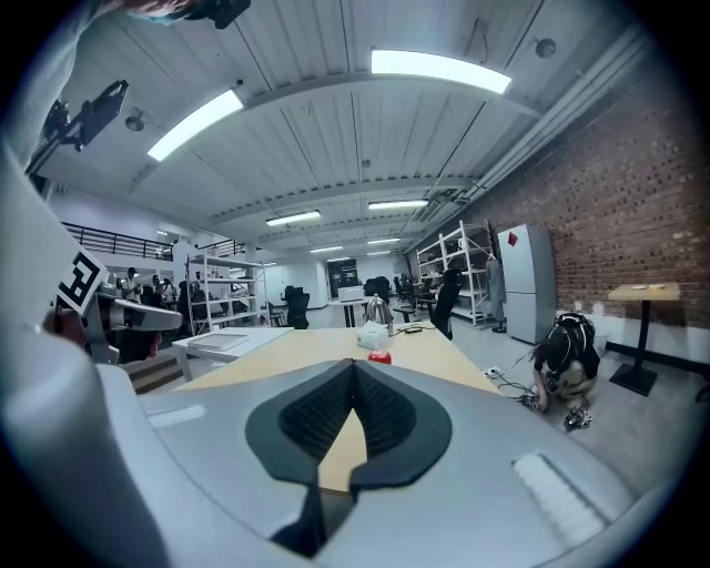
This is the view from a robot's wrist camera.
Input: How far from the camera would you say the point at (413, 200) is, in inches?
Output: The depth is 114.3 in.
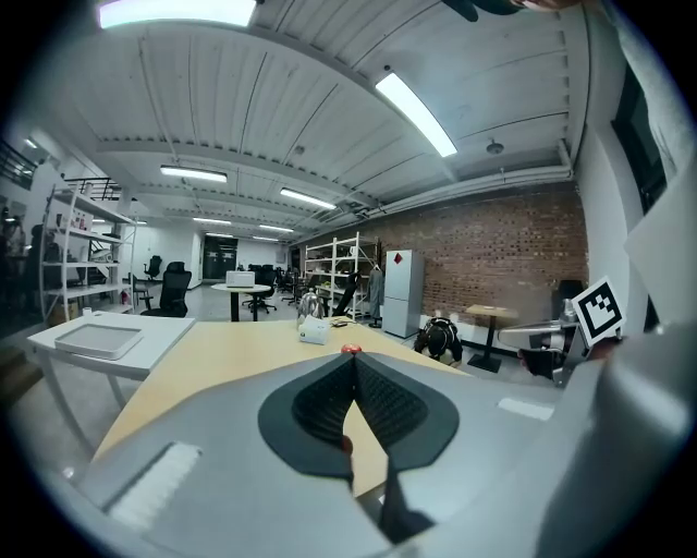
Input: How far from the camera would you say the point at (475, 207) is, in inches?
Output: The depth is 87.6 in.
